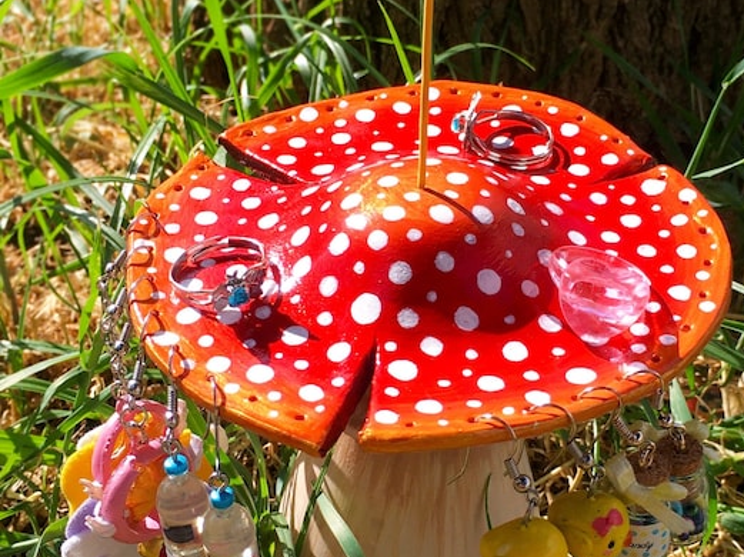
Estimate the camera's range to the point at column 396, row 443. Tell me briefly.

Looks like 32.1 cm.

How far does the cream colored stem at pixel column 411, row 553 lie from the point of view of this shot? Tell me briefly.

Maybe 37.7 cm.

Distance of the mushroom earring holder from camera < 18 cm?

No

From where this photo was taken, how far away is the miniature water bottle charm at pixel column 184, row 527? Tell me briefly.

Estimated at 35.2 cm.

Please tell me the depth of the point at column 656, row 513 as seen from the camera. Answer in a sentence.

I'd say 36.0 cm.

How far into the scene is the silver ring at pixel column 220, row 273, counting from the camera? Answer in a sentence.

I'd estimate 35.2 cm.

Calculate the distance from the cream colored stem at pixel column 411, row 553 to the miniature water bottle charm at pixel column 184, row 527. Answer in a sentence.

I'd say 5.3 cm.

Less than 72 cm between the lens and the hanging earring at pixel column 524, row 536?

Yes

